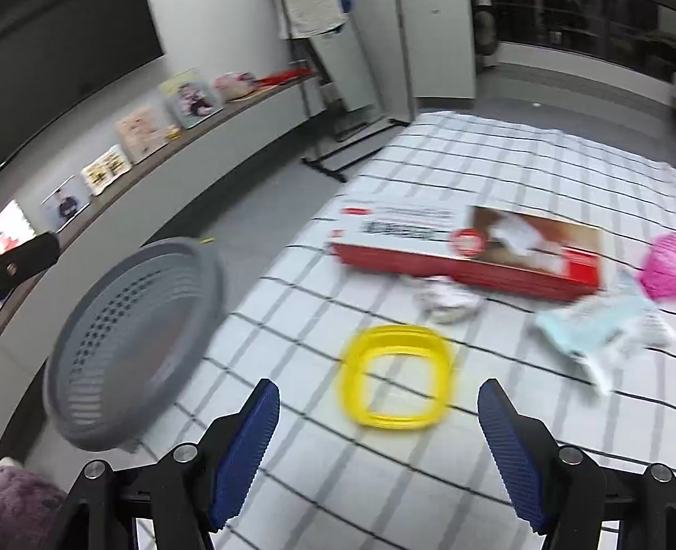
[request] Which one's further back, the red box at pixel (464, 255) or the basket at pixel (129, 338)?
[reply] The farther one is the basket.
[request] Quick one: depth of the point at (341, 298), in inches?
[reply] It's about 10.9 in away.
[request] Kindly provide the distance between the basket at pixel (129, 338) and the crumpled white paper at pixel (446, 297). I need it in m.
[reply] That's roughly 0.437 m.
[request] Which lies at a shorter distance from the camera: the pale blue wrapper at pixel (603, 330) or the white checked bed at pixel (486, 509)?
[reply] The white checked bed is nearer.
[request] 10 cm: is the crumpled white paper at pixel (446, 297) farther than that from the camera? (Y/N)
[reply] Y
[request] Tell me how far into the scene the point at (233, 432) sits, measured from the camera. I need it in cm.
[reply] Maybe 8.2 cm.
